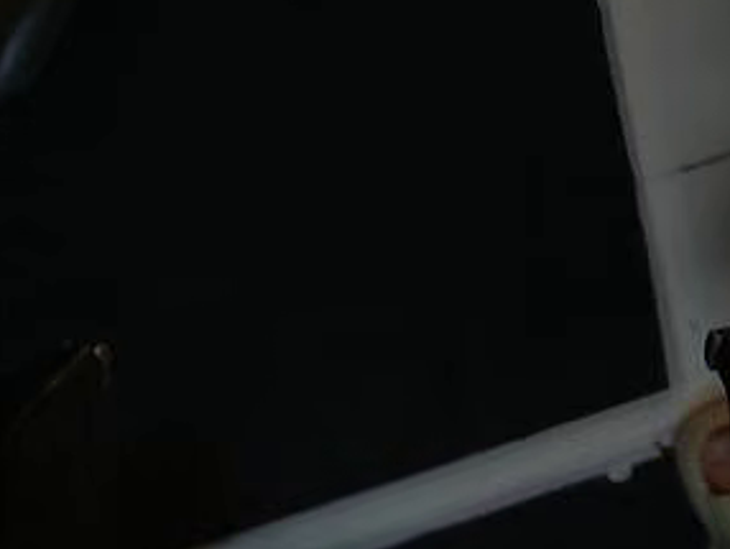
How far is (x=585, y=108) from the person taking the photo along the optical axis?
624 mm

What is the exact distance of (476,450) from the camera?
75.2cm

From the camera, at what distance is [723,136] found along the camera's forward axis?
0.68m

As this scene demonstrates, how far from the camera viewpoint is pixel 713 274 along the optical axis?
729 mm

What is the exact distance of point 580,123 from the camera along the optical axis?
62.8 centimetres

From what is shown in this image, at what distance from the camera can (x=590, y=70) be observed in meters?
0.61

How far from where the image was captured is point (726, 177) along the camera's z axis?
69.8 centimetres

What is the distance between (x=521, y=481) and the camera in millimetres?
774

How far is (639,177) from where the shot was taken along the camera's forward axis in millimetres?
664
